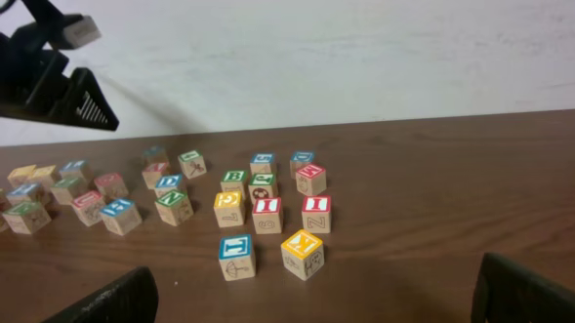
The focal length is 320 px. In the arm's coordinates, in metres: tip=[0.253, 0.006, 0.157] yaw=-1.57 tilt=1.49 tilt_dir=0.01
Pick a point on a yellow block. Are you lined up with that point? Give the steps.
Yellow block: at (303, 243)
Going straight down, the gripper lands: below the image
Error right in the image ≈ -0.016 m
Error up in the image ≈ 0.168 m
Image right, in the arm's axes = (cos(yaw), sin(yaw)) = (cos(-1.57), sin(-1.57)) = (0.001, -1.000)
Image up, in the arm's axes = (-sin(yaw), cos(yaw)) = (1.000, 0.001)
Move = error right × image right + error up × image up = -0.016 × (0.001, -1.000) + 0.168 × (1.000, 0.001) = (0.168, 0.016) m
Target = tip + move = (0.253, 0.006) + (0.168, 0.016) = (0.421, 0.022) m
Length of the move = √(0.168² + 0.016²) = 0.169 m
Lined up (within 0.02 m)? 0.169 ≥ 0.02, so no
